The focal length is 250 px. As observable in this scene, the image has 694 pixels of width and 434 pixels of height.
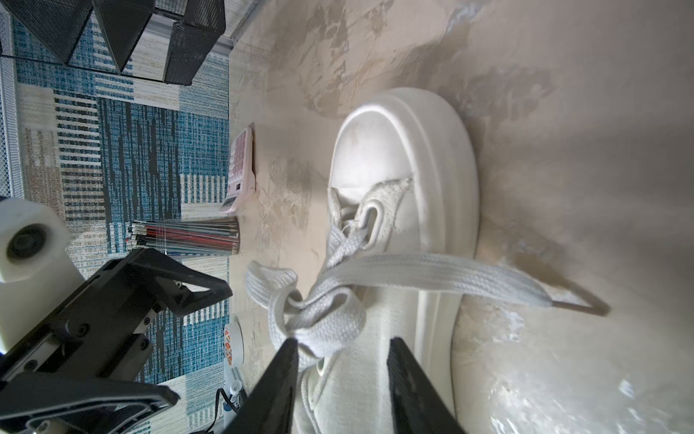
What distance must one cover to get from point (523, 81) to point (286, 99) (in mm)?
278

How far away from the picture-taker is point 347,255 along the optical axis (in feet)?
0.43

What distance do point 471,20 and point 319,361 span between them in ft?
0.60

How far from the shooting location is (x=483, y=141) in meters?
0.13

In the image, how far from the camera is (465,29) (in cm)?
13.6

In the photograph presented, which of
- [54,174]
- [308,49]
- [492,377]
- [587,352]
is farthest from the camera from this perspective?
[54,174]

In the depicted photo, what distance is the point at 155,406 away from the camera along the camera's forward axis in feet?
0.48

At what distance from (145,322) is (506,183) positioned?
0.939 ft

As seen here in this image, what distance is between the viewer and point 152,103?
0.56m

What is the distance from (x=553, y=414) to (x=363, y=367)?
8.7 cm

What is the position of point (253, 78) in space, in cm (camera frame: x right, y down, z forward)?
(-16.5, -22.7, 43.2)

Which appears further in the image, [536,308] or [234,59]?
[234,59]

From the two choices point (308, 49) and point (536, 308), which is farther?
point (308, 49)

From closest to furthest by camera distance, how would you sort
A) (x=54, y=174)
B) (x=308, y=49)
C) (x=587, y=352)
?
(x=587, y=352)
(x=308, y=49)
(x=54, y=174)

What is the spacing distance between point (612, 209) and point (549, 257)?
0.091 ft

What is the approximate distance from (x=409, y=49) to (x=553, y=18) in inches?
3.13

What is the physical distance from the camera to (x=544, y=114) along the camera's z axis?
0.11 m

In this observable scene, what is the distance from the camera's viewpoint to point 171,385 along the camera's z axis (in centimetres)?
69.6

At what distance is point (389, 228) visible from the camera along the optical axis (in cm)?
12.0

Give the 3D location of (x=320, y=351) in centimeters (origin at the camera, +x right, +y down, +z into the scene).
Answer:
(-1.2, 5.8, 11.6)

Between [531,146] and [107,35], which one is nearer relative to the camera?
[531,146]

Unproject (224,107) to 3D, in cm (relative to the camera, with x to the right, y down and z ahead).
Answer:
(-32.1, -27.0, 64.5)

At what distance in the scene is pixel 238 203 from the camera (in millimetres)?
425
